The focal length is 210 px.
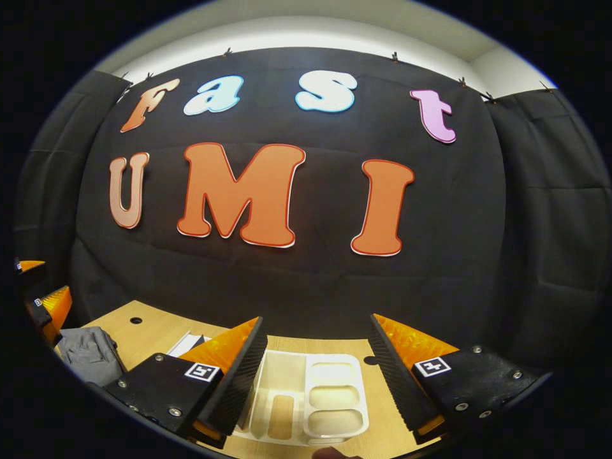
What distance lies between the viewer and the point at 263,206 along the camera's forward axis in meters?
0.547

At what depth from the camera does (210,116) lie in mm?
530

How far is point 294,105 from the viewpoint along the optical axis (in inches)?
20.90

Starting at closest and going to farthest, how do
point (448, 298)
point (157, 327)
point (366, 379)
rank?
point (366, 379)
point (157, 327)
point (448, 298)

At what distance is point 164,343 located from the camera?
44.9cm

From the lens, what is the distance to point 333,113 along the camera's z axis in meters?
0.534

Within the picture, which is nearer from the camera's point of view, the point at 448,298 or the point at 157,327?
the point at 157,327

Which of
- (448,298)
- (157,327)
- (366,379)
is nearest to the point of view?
(366,379)

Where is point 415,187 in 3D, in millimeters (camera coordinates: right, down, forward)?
(340, -153, 564)

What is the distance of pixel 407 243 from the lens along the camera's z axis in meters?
0.583

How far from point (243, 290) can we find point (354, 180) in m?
0.511

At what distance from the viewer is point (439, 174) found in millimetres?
564

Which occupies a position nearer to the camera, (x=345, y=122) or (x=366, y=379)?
(x=366, y=379)

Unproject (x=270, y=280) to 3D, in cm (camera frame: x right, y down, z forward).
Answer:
(-10.8, 17.4, 59.9)

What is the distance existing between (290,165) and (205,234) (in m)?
0.338

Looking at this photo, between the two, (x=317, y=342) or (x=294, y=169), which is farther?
(x=317, y=342)

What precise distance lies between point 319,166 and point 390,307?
0.569 metres

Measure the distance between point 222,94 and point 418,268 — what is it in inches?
38.00

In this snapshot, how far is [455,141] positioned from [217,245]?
945 mm

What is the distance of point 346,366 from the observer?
1.018ft

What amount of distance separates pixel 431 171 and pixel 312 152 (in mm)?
396

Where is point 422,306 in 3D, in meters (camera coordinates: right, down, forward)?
(0.429, 0.319, 0.615)

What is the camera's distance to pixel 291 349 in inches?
22.43
